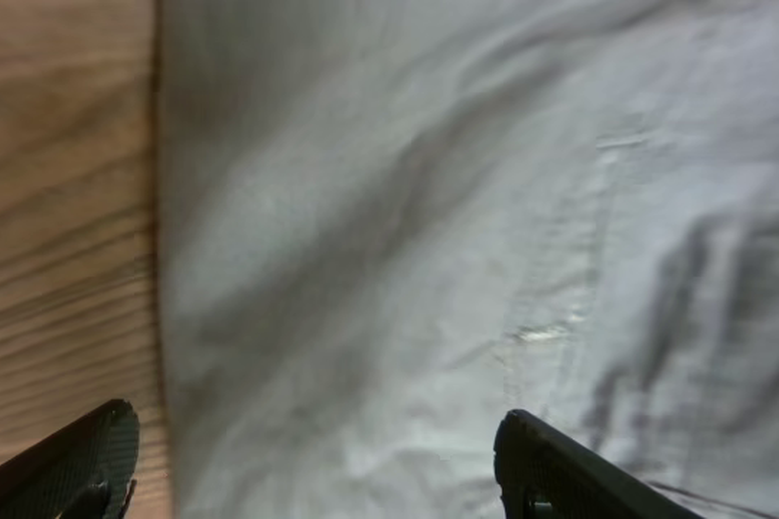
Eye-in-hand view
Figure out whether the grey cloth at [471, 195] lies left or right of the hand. right
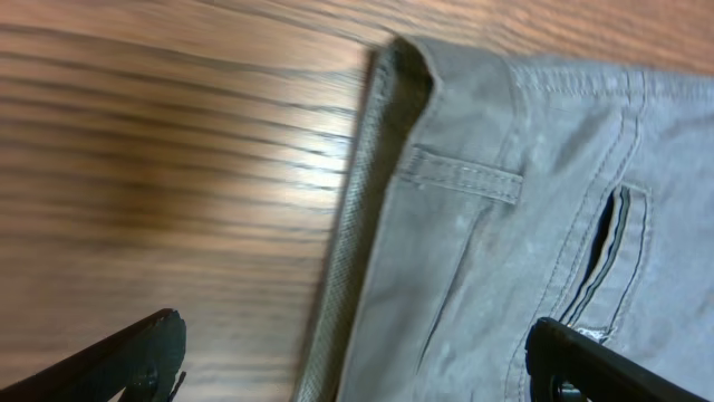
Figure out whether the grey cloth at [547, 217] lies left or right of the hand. right
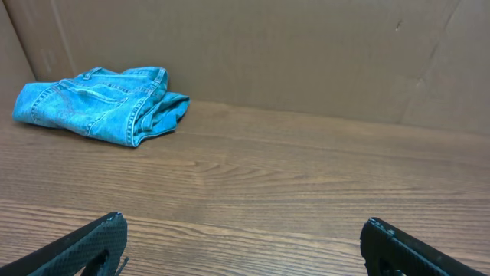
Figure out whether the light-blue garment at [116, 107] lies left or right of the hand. left
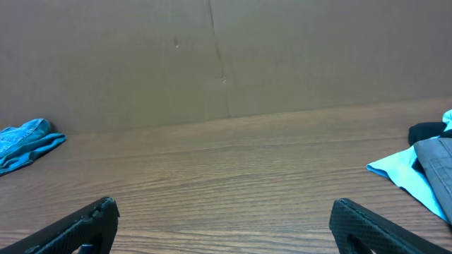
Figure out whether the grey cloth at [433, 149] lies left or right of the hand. right
